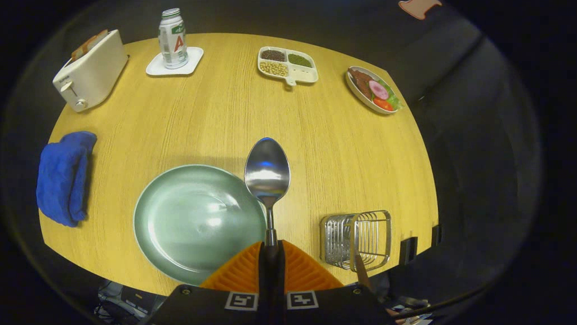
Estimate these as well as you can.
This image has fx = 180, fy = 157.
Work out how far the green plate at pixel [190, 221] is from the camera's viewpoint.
The green plate at pixel [190, 221] sits about 22.4 cm away.
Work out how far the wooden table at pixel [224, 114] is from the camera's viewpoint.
The wooden table at pixel [224, 114] sits about 31.7 cm away.
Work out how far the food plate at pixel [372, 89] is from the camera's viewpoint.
The food plate at pixel [372, 89] sits about 46.5 cm away.
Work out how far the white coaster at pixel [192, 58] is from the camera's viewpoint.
The white coaster at pixel [192, 58] sits about 33.6 cm away.
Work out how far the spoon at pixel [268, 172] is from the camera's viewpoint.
The spoon at pixel [268, 172] sits about 13.2 cm away.
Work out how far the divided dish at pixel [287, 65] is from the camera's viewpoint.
The divided dish at pixel [287, 65] sits about 40.8 cm away.
